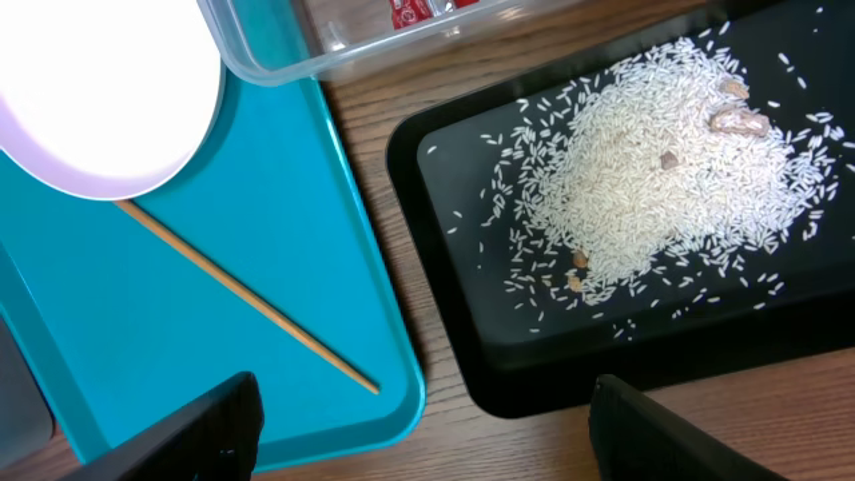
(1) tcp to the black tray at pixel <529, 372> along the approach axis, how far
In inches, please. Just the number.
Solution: 6.1
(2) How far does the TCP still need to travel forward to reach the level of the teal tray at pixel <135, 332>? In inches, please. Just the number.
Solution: 7.8
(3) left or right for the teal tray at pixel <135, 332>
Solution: left
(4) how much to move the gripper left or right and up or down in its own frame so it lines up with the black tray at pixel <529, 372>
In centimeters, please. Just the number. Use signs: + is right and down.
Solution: [+7.0, +13.1]
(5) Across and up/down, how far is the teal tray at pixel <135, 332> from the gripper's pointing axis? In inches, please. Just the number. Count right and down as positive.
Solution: [-8.8, +5.2]
